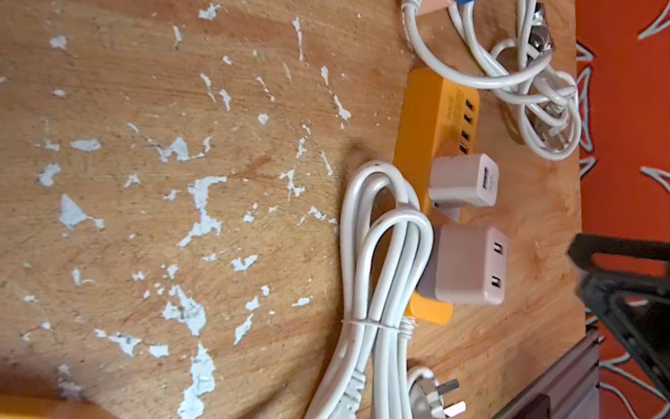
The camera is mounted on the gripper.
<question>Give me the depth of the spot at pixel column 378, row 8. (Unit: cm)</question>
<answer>Around 32.3 centimeters</answer>
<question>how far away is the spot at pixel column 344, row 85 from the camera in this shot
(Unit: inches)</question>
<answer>Around 11.8 inches</answer>
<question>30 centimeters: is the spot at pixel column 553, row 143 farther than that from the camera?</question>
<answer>Yes</answer>
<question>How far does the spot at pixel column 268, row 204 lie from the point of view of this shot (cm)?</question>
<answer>Around 25.8 centimeters</answer>
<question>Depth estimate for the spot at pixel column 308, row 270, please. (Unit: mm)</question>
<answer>Around 277 millimeters</answer>
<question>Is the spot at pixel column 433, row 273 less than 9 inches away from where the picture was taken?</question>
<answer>No</answer>
